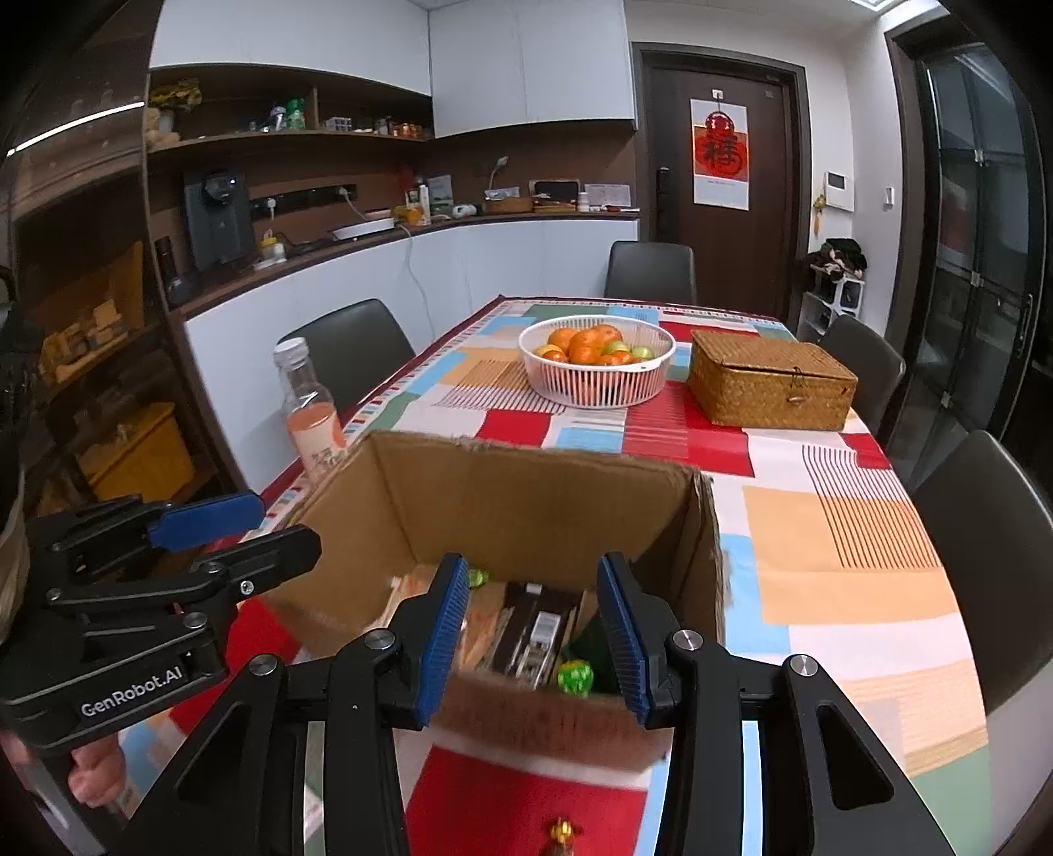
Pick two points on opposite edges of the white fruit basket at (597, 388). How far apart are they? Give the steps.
True size ≈ 21.4 cm
Edges: (524, 361), (669, 361)
Size in the image = 669 − 524 = 145 px
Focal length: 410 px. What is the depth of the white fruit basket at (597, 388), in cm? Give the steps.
Distance = focal length × true size / size in the image = 410 × 21.4 / 145 = 60.5 cm
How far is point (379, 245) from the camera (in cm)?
129.2
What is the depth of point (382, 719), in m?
0.06
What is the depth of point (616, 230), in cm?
169.1
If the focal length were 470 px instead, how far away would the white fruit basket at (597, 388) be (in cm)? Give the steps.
Distance = focal length × true size / size in the image = 470 × 21.4 / 145 = 69.4 cm
